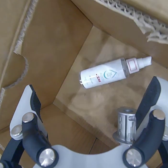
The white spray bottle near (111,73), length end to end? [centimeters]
~14.0 cm.
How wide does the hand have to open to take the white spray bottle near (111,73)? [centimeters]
~3.8 cm.
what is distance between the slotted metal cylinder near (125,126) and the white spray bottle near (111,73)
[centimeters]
~9.9 cm.
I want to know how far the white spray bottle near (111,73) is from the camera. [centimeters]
~21.1 cm.
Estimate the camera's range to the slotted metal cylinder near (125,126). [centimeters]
~20.7 cm.
